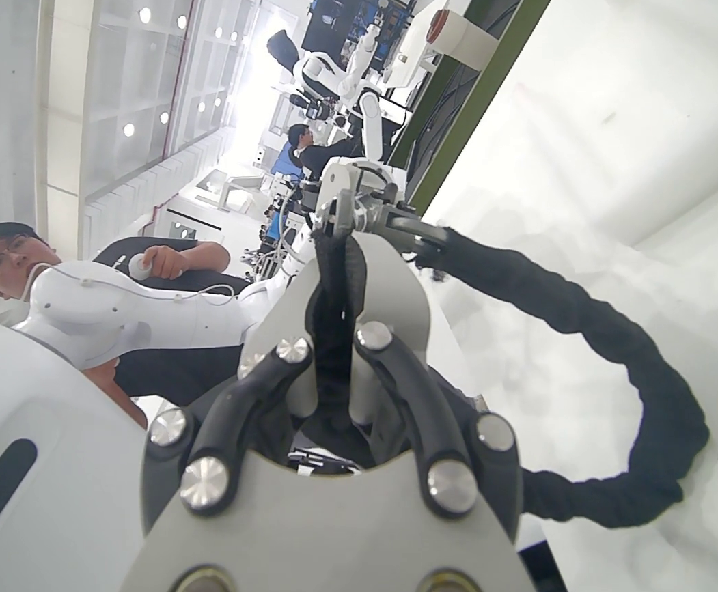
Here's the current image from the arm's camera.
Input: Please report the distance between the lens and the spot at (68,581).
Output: About 8.4 in
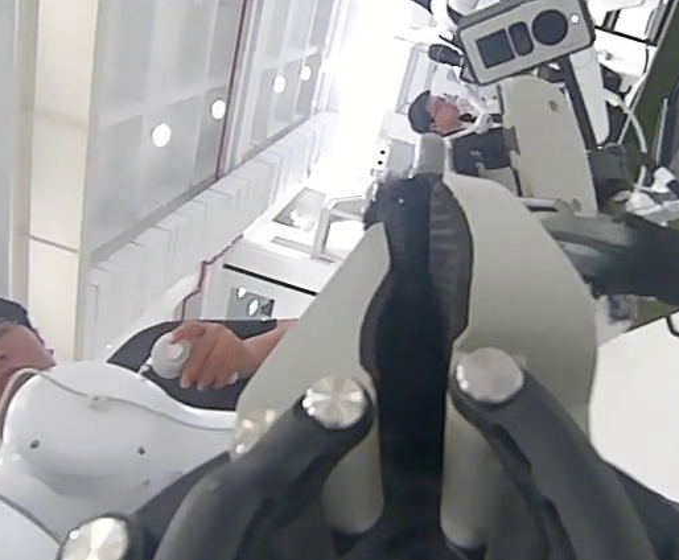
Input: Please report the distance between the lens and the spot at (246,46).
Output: About 253.3 in
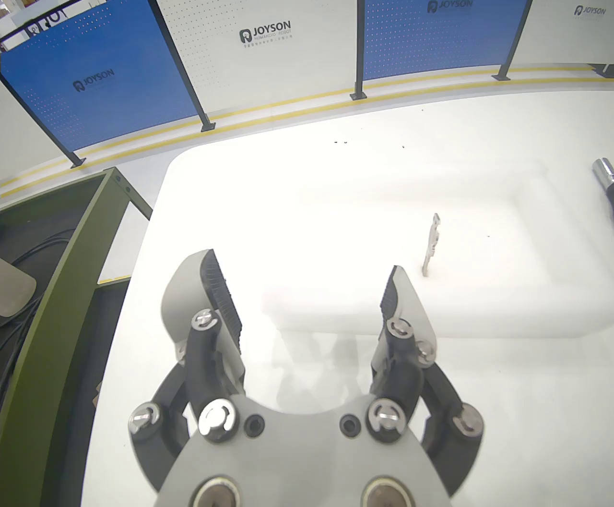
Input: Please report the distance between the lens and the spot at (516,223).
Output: About 8.2 in
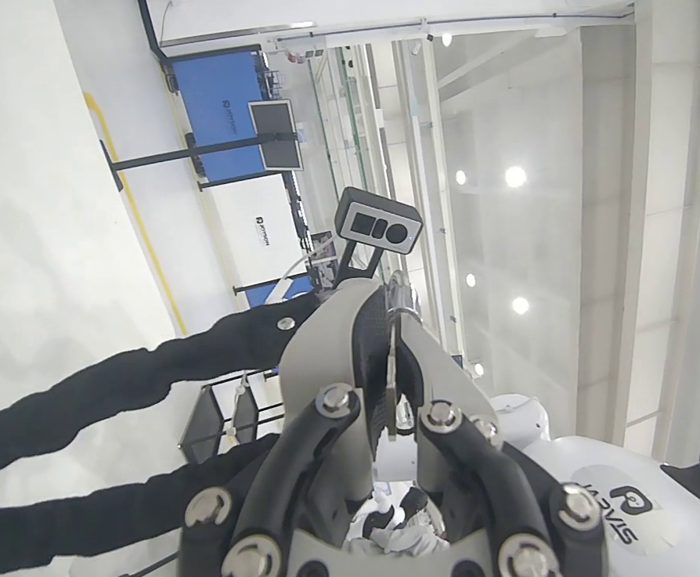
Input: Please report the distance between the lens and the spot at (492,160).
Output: About 199.3 in
